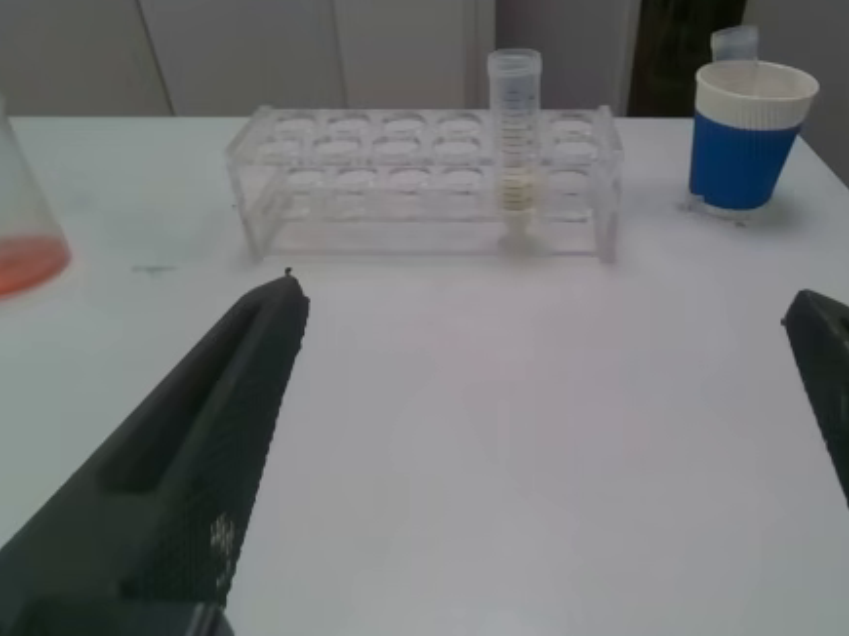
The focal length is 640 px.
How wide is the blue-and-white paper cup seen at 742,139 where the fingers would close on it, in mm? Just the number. 64
